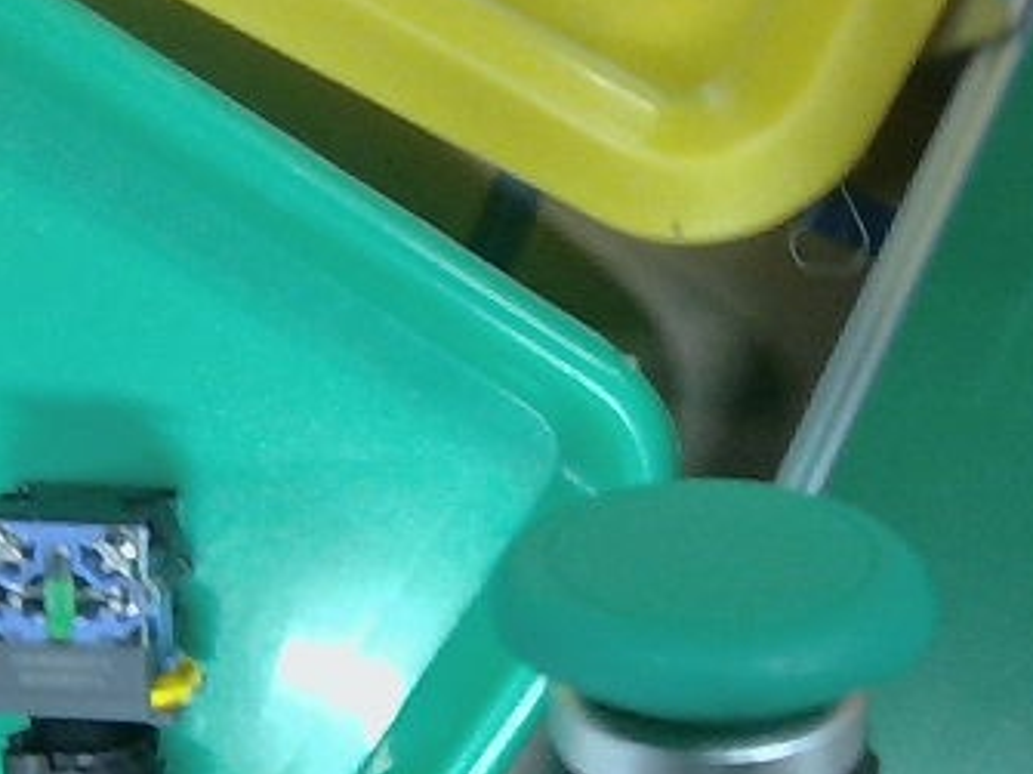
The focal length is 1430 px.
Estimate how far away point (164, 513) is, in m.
0.28
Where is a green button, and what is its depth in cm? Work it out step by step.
Location: (698, 599)
Endpoints: (494, 601), (932, 601)
Span in pixels = 932 − 494 = 438 px
Actual span ≈ 4.1 cm
Distance from the camera = focal length × actual span / span in pixels = 1430 × 4.1 / 438 = 13.4 cm
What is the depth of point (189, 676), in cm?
28.3
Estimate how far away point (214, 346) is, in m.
0.28
